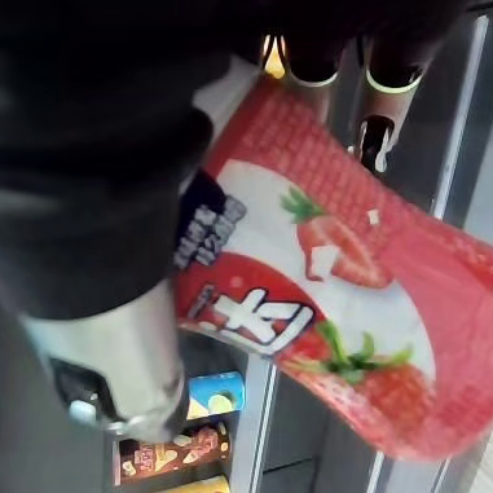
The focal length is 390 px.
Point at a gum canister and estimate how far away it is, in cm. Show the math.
Pixel: (353, 294)
Opposite edges: (291, 376), (408, 202)
Size in the image = sqrt((408 - 291)**2 + (376 - 202)**2) = 210 px
Physical size ~ 5.1 cm
Depth = focal length * physical size / size in the image = 390 * 5.1 / 210 = 9.5 cm
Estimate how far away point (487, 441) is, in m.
0.800
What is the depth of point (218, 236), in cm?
8.3
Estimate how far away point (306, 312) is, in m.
0.087
